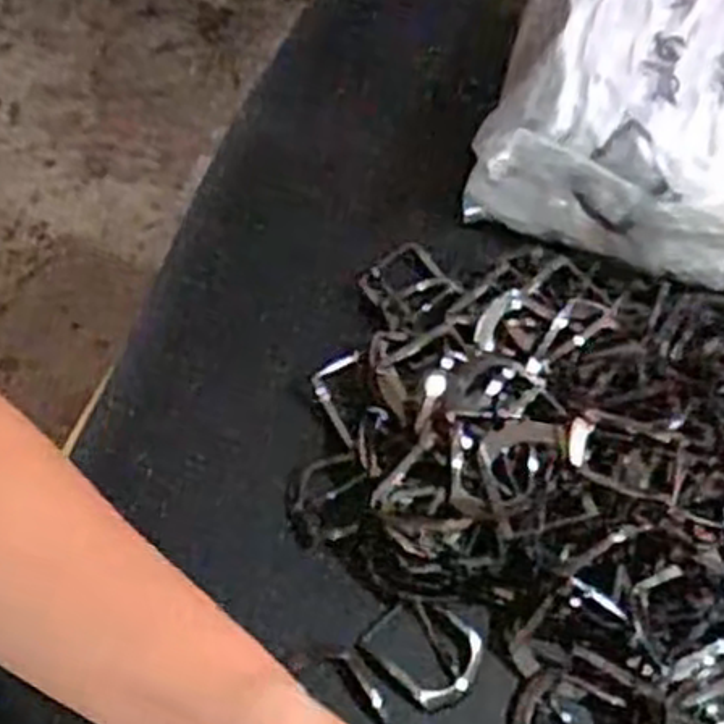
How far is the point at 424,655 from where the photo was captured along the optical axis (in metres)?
0.510

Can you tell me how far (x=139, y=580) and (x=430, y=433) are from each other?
0.694 ft

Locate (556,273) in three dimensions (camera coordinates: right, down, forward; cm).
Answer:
(10.2, -4.5, 59.5)

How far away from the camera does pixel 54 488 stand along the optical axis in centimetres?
36.6

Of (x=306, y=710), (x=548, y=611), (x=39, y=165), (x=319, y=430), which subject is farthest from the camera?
(x=39, y=165)

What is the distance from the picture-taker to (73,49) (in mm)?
1710

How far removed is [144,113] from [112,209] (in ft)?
0.644

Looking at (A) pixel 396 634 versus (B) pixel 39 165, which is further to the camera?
(B) pixel 39 165

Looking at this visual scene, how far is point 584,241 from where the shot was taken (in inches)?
24.58

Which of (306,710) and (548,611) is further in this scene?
(548,611)

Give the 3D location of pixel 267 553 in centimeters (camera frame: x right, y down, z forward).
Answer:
(-4.7, 9.6, 53.4)

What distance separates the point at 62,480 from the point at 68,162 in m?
1.315

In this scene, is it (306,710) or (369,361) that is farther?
(369,361)

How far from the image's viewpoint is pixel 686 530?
1.683ft

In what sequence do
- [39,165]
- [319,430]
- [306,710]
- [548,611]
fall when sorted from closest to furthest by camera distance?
[306,710], [548,611], [319,430], [39,165]

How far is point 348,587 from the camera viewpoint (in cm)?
52.5

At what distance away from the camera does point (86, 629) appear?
0.353 meters

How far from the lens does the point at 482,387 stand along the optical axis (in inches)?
21.72

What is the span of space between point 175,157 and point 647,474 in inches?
48.40

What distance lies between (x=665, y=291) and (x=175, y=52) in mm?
1285

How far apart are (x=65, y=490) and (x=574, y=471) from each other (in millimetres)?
255

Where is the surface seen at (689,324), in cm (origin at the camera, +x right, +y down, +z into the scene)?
(17.3, -1.9, 59.9)

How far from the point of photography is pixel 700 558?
1.672 ft
